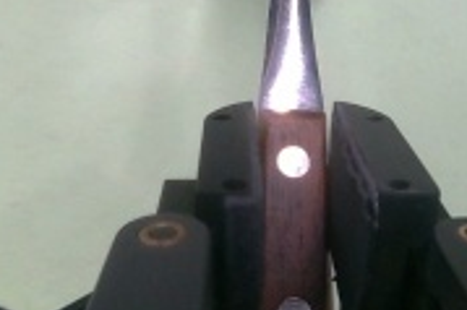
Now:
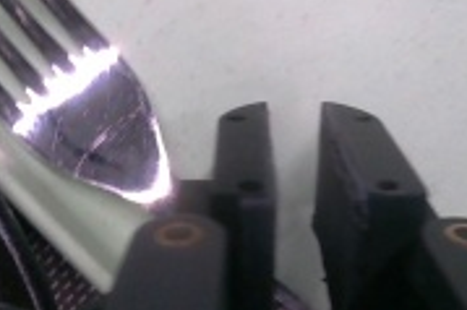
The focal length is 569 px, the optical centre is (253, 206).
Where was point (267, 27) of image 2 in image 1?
[80, 100]
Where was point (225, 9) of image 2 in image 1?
[42, 90]
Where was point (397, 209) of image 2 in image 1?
on the gripper
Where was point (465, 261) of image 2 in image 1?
on the gripper
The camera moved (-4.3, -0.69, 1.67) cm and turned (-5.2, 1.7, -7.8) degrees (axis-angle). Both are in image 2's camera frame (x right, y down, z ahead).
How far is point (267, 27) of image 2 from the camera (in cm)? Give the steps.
Same point in image 1: (80, 100)
Lens distortion: small
With the camera's turn undone = (80, 100) rotated by (5.2, -1.7, 7.8) degrees = (77, 20)
Parallax in x = 77 - 267 = -190 px
Pixels from centre = 77 - 253 = -176 px
Depth = (focal length * move right - pixels from centre * move ahead) / parallax = (569 * (-4.3) - (-176) * 1.67) / (-190) = (-2446.7 - (-293.92)) / (-190) = -2152.78 / (-190) = 11.3 cm
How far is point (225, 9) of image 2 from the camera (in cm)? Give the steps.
Same point in image 1: (42, 90)
Lens distortion: small
With the camera's turn undone = (42, 90) rotated by (5.2, -1.7, 7.8) degrees = (39, 3)
Parallax in x = 39 - 225 = -186 px
Pixels from centre = 39 - 253 = -214 px
Depth = (focal length * move right - pixels from centre * move ahead) / parallax = (569 * (-4.3) - (-214) * 1.67) / (-186) = (-2446.7 - (-357.38)) / (-186) = -2089.32 / (-186) = 11.2 cm
